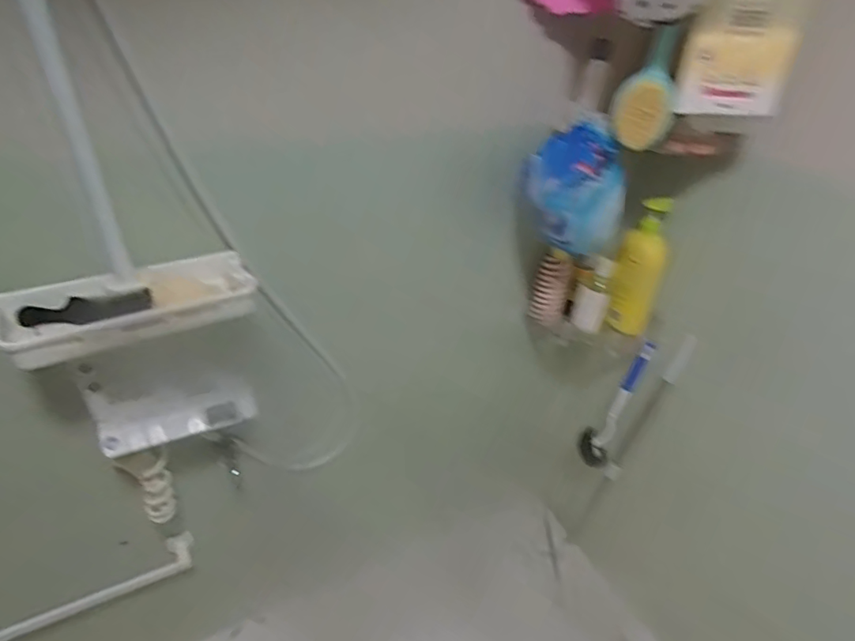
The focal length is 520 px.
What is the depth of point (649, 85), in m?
0.751
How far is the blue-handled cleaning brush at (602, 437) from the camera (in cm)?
119.5
